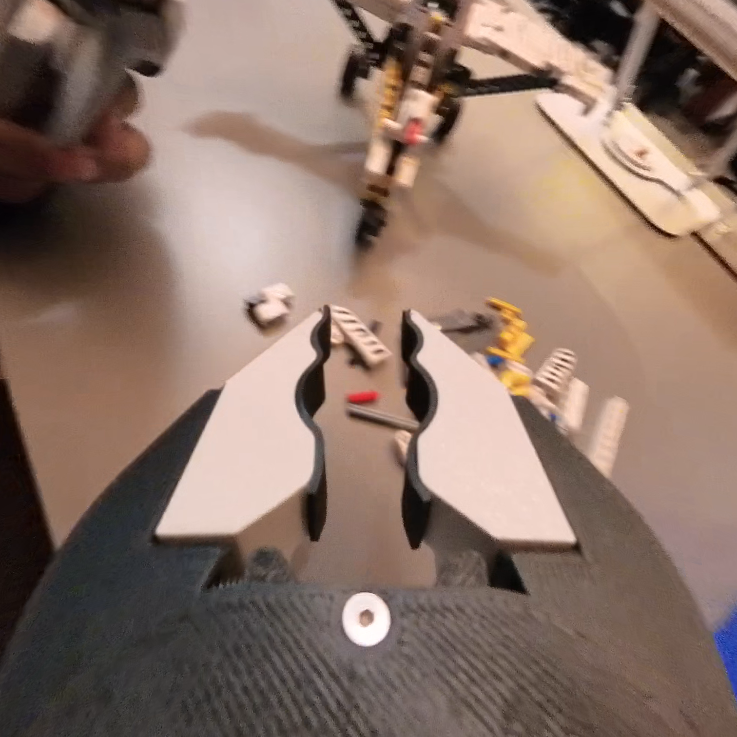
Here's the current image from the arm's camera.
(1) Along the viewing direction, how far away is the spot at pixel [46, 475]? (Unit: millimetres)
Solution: 144 millimetres
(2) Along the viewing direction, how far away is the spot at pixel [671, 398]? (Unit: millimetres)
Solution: 284 millimetres
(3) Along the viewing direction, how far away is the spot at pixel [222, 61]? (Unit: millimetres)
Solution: 282 millimetres
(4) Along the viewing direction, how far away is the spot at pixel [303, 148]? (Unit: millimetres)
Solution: 271 millimetres
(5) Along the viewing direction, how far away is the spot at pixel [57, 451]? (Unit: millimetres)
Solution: 148 millimetres
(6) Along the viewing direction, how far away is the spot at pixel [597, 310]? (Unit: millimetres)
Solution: 303 millimetres
